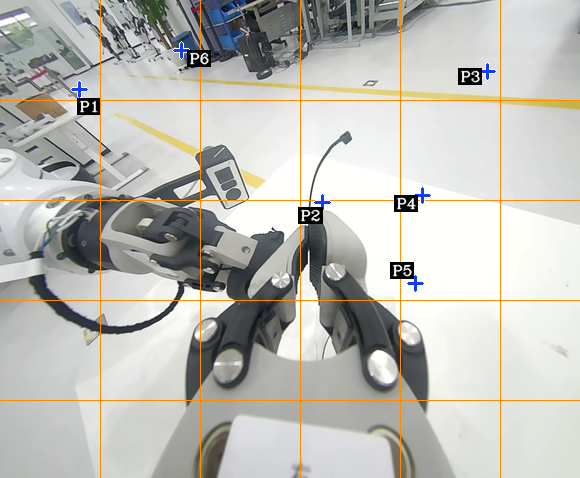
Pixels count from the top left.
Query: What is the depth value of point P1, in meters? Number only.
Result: 4.77
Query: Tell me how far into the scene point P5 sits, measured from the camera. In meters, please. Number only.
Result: 0.28
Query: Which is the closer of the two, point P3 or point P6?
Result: point P3
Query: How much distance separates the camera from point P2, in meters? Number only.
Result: 0.42
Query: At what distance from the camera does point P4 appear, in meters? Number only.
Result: 0.37
